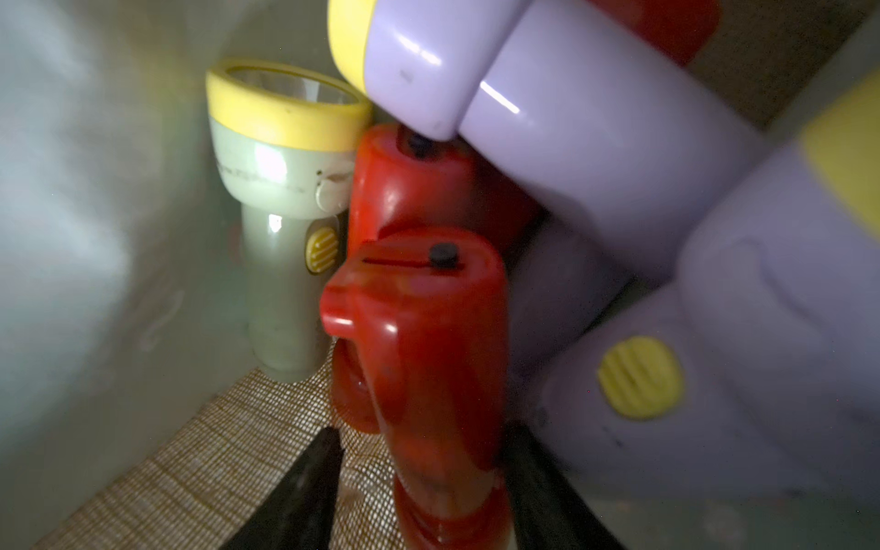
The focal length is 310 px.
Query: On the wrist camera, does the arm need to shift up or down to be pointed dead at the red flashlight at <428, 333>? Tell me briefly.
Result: The gripper should go up.
